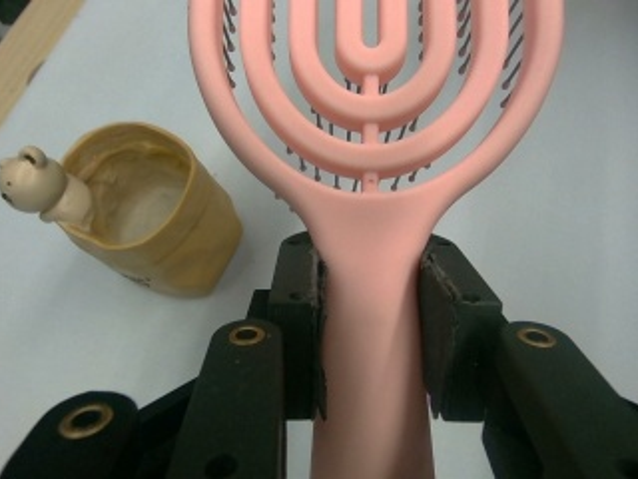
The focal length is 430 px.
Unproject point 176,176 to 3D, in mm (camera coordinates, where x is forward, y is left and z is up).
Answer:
(248, 81, 36)

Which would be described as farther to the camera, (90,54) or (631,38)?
(90,54)

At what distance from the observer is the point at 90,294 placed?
0.273 m

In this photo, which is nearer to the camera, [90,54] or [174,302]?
[174,302]

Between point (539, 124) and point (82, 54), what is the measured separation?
37.0 centimetres

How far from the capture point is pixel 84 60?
37.1cm

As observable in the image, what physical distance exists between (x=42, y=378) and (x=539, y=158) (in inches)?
12.76

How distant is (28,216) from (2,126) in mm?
101

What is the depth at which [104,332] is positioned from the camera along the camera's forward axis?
261 millimetres

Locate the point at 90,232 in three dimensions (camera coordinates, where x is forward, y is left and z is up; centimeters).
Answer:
(21.0, 11.0, 0.3)

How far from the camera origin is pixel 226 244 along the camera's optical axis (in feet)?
0.804

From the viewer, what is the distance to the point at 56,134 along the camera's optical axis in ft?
1.113

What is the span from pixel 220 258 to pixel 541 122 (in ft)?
0.709

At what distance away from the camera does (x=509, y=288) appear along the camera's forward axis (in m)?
0.233

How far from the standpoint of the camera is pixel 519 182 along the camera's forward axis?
0.843 ft

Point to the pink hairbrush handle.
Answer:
(373, 322)

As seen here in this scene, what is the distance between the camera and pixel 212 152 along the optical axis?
0.306 metres

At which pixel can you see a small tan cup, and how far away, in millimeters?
(150,210), 262 millimeters

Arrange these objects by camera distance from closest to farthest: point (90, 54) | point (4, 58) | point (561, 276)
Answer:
point (561, 276) → point (90, 54) → point (4, 58)
